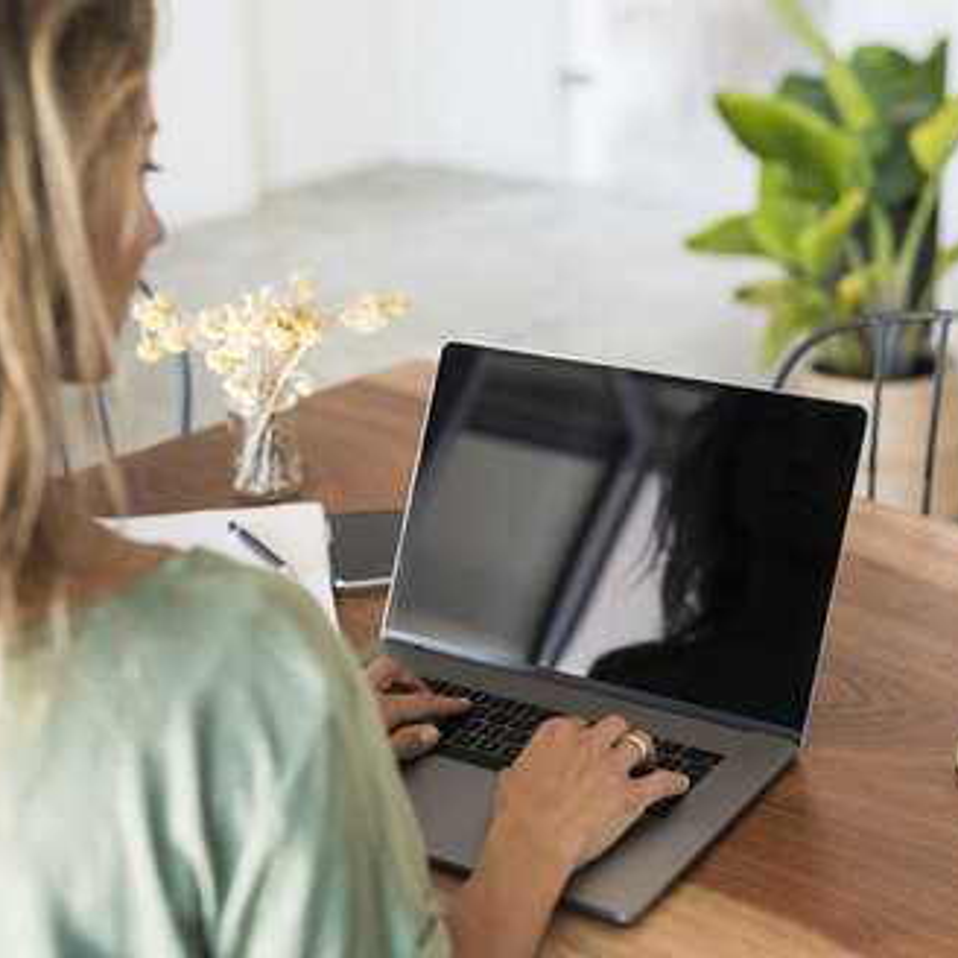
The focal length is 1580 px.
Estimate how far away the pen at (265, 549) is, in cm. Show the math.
Opposite edges: (228, 522), (293, 578)
Physical size parallel to the image plane ~ 8.2 cm
Apparent size = sqrt((293 - 228)**2 + (578 - 522)**2) = 86 px
Depth = focal length * physical size / apparent size = 1580 * 8.2 / 86 = 150.7 cm
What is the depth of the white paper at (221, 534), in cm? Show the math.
Opposite edges: (100, 521), (338, 624)
Physical size parallel to the image plane ~ 25.2 cm
Apparent size = sqrt((338 - 100)**2 + (624 - 521)**2) = 259 px
Depth = focal length * physical size / apparent size = 1580 * 25.2 / 259 = 153.7 cm
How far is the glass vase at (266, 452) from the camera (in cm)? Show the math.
Opposite edges: (266, 411), (266, 503)
Physical size parallel to the image plane ~ 9.7 cm
Apparent size = 503 - 411 = 92 px
Depth = focal length * physical size / apparent size = 1580 * 9.7 / 92 = 166.6 cm
